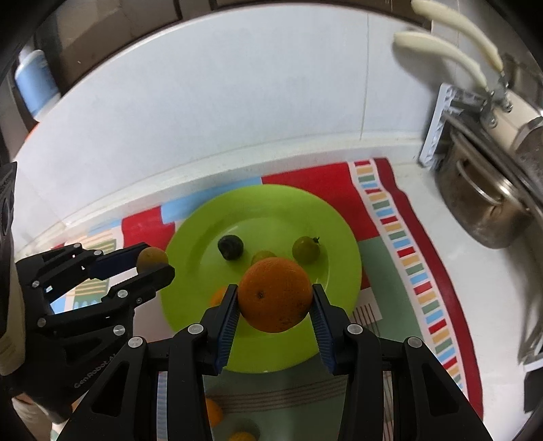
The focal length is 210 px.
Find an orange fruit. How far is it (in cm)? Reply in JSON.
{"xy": [274, 290], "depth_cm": 9.6}
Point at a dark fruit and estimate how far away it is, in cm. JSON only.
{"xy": [230, 245], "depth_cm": 21.4}
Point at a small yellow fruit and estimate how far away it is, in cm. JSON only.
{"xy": [151, 256], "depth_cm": 14.0}
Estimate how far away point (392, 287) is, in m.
0.192
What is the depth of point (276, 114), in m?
0.227
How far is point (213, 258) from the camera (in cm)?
23.2
